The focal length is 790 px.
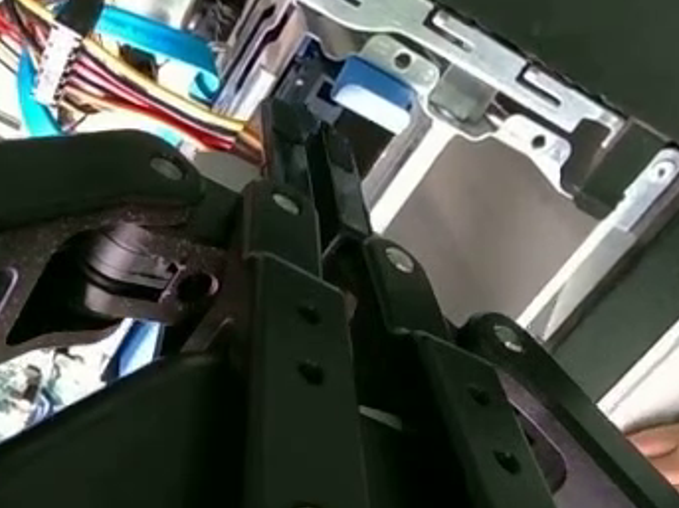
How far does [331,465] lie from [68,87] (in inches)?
4.57

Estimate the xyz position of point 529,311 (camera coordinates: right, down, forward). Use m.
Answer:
(0.043, 0.013, 0.189)

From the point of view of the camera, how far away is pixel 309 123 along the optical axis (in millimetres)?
158

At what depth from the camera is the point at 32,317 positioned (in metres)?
0.101

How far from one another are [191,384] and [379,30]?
0.316 feet

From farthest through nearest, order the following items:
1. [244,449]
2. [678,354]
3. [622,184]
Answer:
1. [678,354]
2. [622,184]
3. [244,449]

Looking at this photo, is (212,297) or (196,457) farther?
(212,297)

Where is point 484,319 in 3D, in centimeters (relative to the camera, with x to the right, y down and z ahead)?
(2.2, 1.0, 12.9)

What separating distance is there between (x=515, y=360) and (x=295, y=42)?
88 mm

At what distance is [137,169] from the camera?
106 mm

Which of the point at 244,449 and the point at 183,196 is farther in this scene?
the point at 183,196

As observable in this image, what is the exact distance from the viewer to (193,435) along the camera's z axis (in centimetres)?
7.9

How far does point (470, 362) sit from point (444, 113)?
0.084 metres

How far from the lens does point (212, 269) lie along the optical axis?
0.113 m

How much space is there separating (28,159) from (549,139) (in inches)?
4.60

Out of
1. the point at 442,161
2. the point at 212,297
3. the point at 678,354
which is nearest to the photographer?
the point at 212,297

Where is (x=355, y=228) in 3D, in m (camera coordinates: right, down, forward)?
(0.002, -0.004, 0.135)

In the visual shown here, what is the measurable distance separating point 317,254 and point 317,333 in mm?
25

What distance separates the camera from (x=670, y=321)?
0.601ft

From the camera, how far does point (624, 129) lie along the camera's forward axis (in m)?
0.164

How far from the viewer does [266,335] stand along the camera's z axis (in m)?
0.086

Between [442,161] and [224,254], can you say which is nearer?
[224,254]

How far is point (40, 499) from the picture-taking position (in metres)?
0.064
